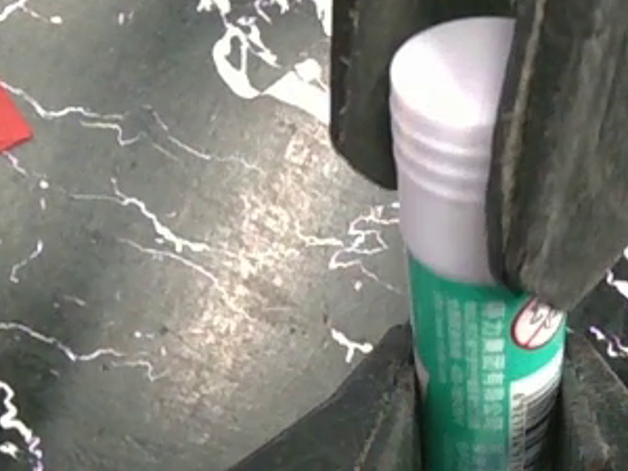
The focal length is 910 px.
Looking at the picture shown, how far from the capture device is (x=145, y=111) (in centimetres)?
28.9

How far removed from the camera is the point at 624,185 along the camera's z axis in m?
0.082

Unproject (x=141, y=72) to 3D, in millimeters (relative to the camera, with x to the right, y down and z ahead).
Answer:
(-50, -49, 289)

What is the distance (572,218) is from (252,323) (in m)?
0.223

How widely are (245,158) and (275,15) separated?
4.8cm

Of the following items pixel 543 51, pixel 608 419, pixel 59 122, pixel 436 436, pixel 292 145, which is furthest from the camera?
pixel 292 145

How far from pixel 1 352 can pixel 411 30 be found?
0.210 m

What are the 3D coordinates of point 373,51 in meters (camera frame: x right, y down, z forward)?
(0.006, -0.019, 0.094)

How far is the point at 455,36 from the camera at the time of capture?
0.093 m

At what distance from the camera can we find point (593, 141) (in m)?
0.076

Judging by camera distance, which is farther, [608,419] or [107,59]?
[107,59]

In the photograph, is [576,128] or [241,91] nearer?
[576,128]

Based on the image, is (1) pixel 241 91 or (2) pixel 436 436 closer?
(2) pixel 436 436

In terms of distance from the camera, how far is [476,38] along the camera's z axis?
0.093 m

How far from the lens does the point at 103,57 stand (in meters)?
0.285

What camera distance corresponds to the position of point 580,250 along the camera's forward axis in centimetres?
8.4

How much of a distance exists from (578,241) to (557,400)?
41 mm

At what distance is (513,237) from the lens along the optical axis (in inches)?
3.28

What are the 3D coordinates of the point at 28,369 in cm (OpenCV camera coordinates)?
(-7.8, 3.8, 27.6)

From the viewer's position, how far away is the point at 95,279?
283 millimetres

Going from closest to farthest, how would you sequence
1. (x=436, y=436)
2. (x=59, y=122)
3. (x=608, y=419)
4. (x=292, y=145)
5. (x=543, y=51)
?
(x=543, y=51)
(x=608, y=419)
(x=436, y=436)
(x=59, y=122)
(x=292, y=145)

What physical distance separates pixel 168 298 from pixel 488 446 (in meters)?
0.185
